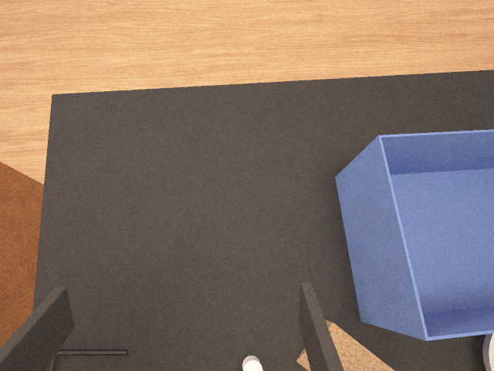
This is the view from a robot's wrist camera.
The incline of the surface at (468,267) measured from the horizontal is 0°.
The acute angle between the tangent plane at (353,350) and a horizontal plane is 35°.
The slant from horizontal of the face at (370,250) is 90°.
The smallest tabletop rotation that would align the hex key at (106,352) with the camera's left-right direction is 1°.
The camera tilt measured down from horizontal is 72°.
